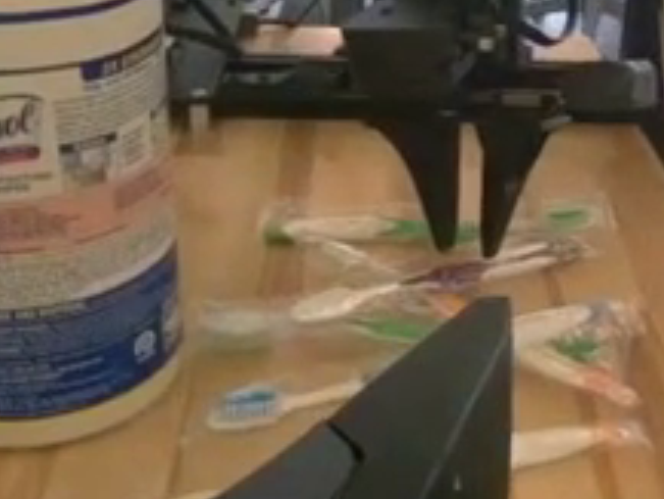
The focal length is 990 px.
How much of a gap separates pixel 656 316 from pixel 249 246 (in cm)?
22.1

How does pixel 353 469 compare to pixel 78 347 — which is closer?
pixel 353 469

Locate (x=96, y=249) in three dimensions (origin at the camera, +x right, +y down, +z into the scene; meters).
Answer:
(-0.083, -0.001, 0.394)

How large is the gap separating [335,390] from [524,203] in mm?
205

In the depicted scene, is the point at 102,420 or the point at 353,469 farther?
the point at 102,420

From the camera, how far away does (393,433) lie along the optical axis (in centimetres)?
7.3

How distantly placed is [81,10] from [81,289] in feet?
0.351

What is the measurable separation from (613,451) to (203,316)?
0.197 metres

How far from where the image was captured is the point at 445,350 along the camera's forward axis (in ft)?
0.294

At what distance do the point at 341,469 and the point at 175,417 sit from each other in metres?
0.384

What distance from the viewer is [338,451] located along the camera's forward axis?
2.82 inches

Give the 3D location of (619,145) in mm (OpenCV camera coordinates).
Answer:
(199, -71, 664)

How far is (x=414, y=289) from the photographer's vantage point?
51.3 centimetres

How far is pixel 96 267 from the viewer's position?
39.7 centimetres

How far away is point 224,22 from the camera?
78.9cm

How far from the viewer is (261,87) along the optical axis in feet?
2.304

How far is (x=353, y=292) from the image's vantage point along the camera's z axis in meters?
0.501

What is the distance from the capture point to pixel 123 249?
0.402 meters

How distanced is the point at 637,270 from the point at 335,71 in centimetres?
27.8

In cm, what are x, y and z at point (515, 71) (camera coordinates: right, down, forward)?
(8.7, -8.4, 46.0)
